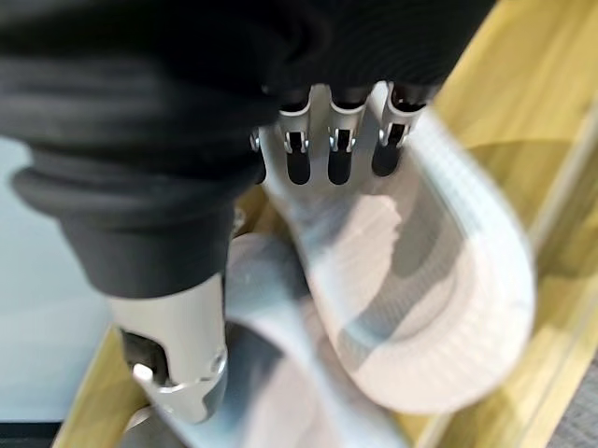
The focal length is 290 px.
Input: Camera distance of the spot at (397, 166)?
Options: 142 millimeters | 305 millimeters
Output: 142 millimeters
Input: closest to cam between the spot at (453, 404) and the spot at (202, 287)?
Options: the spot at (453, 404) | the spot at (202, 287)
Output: the spot at (202, 287)
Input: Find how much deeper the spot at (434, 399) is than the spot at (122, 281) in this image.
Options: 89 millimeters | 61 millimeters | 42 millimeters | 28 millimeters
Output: 61 millimeters
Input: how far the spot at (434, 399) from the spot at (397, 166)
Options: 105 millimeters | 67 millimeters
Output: 105 millimeters
